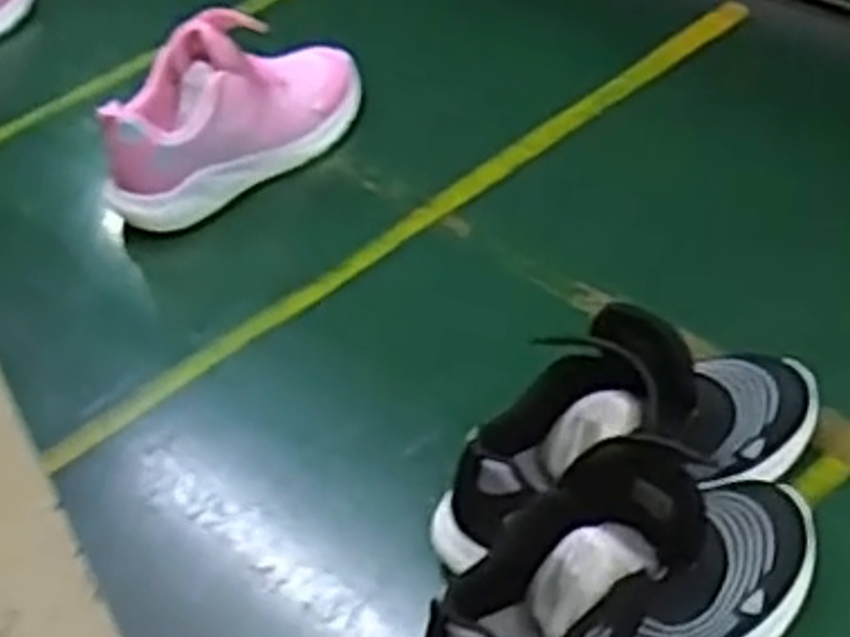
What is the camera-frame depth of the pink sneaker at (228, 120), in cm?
94.0
